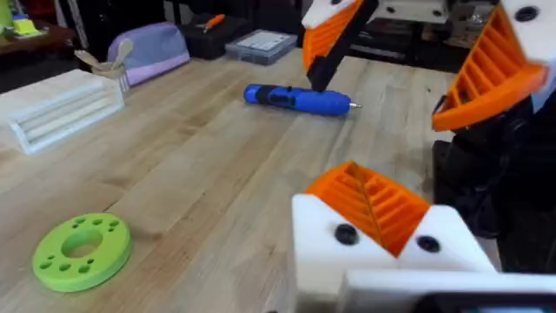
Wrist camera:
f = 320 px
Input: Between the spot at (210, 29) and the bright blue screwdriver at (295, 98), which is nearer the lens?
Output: The bright blue screwdriver at (295, 98)
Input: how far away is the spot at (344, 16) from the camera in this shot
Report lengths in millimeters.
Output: 239 millimeters
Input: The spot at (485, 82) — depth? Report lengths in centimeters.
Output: 17 centimeters
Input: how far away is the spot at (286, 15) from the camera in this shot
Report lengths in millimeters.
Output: 2029 millimeters
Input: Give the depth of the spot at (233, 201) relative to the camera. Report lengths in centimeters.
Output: 41 centimeters
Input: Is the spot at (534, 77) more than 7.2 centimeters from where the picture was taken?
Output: Yes
